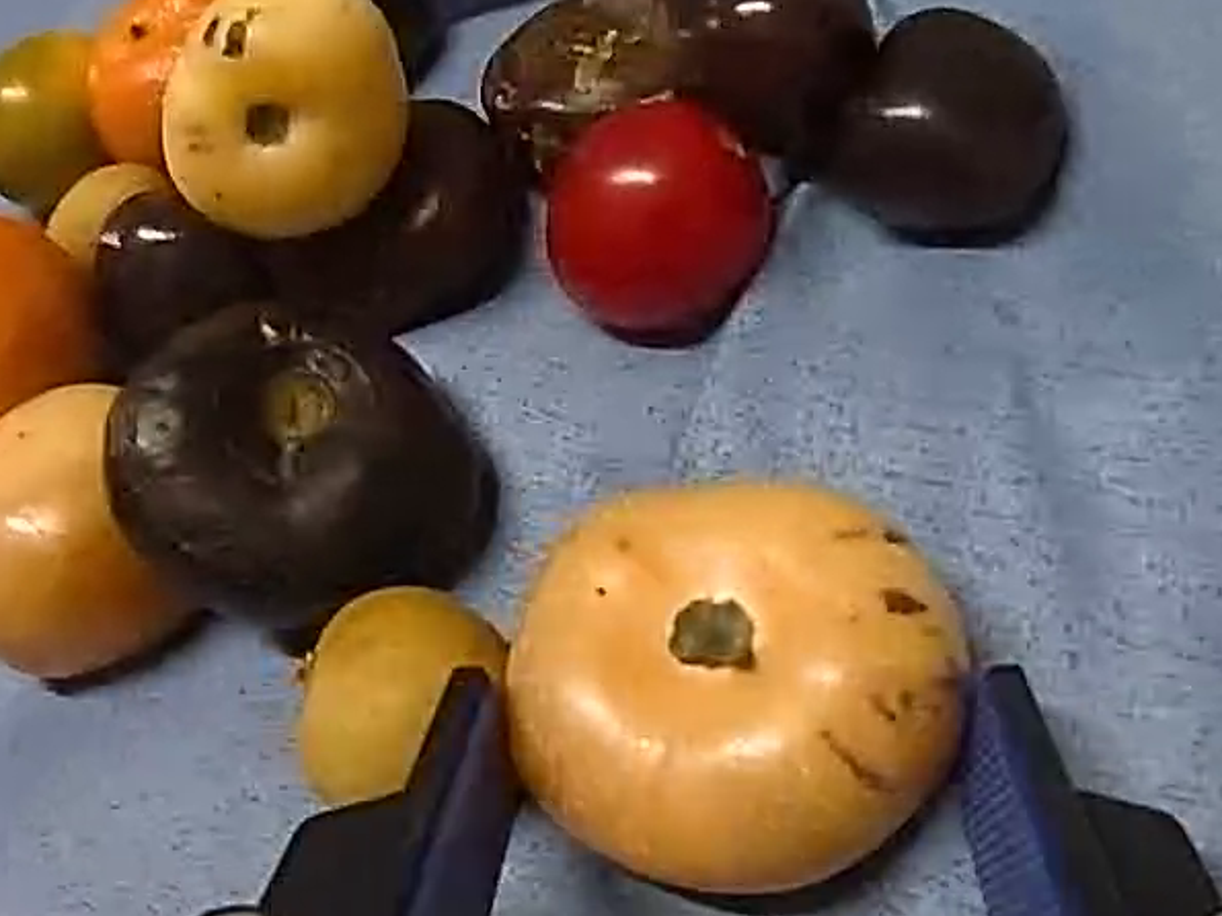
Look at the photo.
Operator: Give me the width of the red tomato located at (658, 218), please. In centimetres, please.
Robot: About 3.1 cm, judging by the image.
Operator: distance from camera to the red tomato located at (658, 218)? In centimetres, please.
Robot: About 16.0 cm.
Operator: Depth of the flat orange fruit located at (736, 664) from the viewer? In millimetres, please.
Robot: Maybe 110 mm.
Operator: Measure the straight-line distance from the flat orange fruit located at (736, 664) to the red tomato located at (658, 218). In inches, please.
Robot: 2.7 in or so.
